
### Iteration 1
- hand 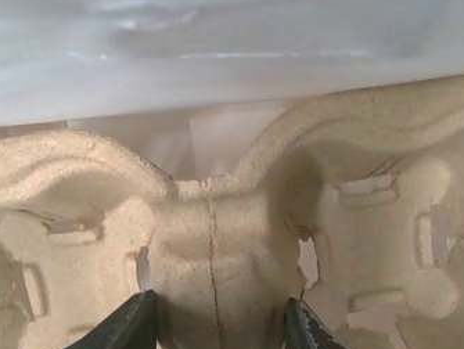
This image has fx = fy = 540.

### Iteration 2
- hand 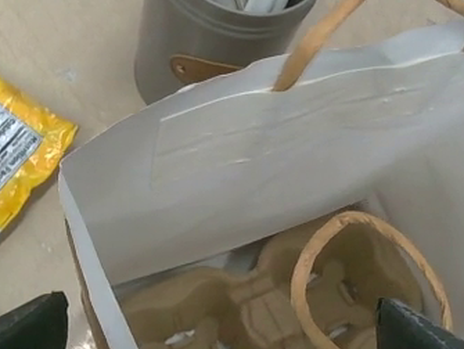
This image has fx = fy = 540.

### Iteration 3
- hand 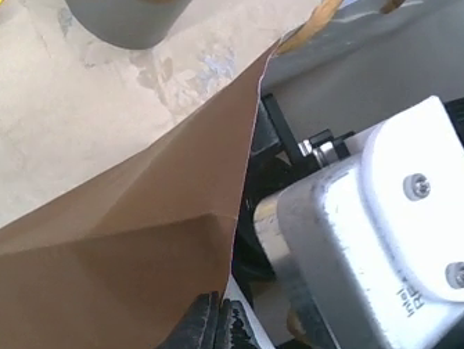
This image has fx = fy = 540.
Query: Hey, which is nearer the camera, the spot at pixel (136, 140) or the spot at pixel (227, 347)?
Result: The spot at pixel (227, 347)
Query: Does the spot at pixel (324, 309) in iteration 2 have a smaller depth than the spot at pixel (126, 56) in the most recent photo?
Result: Yes
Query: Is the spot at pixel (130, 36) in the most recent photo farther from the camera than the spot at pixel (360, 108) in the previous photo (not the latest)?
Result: Yes
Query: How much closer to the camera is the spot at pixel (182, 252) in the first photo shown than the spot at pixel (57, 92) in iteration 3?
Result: 31.3 cm
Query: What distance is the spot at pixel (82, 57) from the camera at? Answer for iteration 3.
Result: 46.7 cm
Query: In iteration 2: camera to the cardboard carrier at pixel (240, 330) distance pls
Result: 34.9 cm
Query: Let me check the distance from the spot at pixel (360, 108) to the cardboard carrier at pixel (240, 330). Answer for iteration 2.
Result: 20.1 cm
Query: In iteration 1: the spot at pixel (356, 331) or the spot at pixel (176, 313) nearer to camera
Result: The spot at pixel (176, 313)
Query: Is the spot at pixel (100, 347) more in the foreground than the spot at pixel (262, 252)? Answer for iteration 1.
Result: Yes
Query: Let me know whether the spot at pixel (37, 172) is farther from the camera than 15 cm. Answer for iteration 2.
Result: Yes
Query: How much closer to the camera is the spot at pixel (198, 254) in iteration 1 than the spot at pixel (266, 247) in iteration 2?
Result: 24.1 cm
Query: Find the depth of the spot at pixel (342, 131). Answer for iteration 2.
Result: 21.2 cm
